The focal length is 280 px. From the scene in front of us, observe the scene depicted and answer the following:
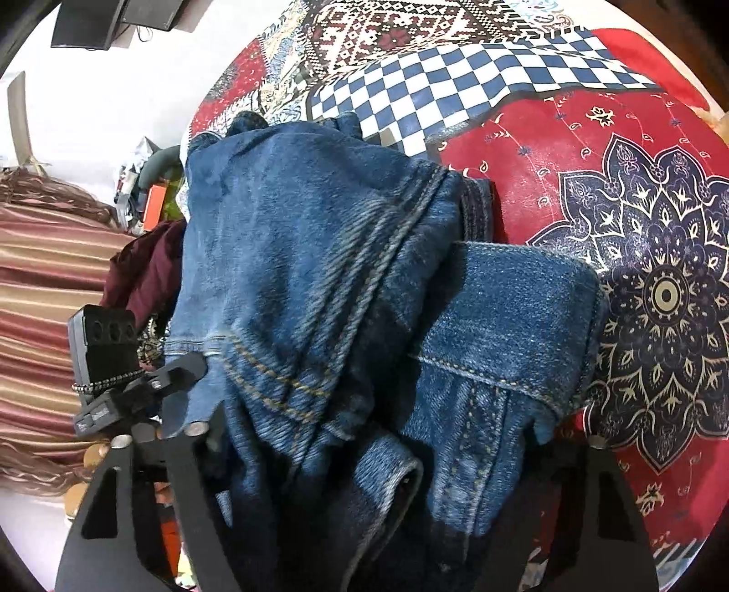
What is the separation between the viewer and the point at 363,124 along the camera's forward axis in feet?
0.546

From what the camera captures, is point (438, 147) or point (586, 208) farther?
point (438, 147)

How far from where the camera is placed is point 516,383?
6.3cm

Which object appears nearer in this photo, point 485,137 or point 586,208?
point 586,208

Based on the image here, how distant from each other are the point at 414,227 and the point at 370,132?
0.123 m

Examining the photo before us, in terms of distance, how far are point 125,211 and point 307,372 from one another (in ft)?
6.993

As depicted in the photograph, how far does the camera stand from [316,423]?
0.075 meters

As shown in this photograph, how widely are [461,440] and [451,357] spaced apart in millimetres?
25

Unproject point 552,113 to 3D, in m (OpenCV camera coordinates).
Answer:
(0.089, -0.085, 0.081)

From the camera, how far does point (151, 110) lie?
979mm

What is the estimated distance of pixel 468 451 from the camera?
0.225 ft

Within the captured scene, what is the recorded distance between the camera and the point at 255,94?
39.1 centimetres

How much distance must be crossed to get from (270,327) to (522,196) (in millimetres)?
110

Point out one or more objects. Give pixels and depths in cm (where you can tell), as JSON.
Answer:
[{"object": "maroon garment", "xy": [146, 268], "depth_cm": 31.1}, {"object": "striped curtain", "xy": [50, 282]}]

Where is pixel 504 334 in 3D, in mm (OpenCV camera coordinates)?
(42, 9, 70)

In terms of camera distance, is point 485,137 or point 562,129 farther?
point 485,137

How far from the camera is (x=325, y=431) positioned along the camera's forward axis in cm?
7.5

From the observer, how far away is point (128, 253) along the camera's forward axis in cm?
29.2
